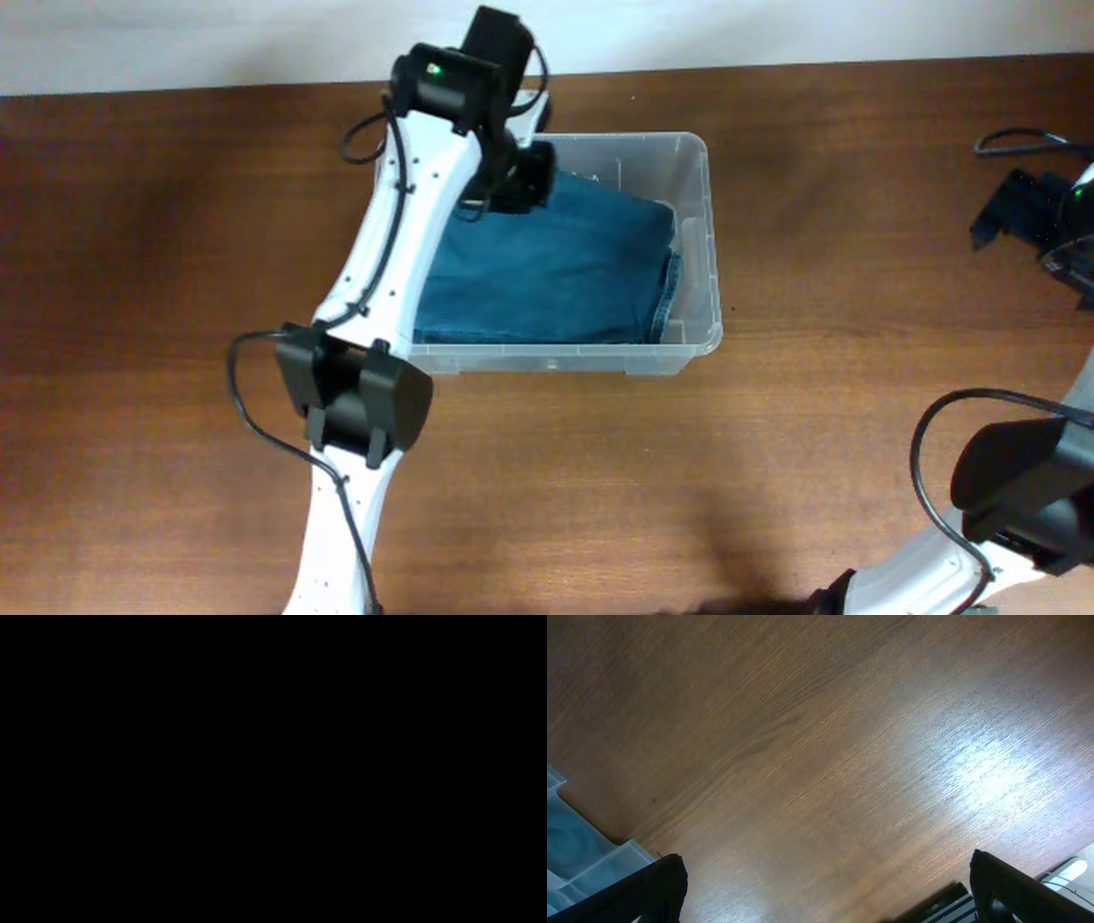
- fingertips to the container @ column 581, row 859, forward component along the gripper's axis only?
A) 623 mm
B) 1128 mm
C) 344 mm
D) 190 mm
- D) 190 mm
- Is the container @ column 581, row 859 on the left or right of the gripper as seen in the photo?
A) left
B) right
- A) left
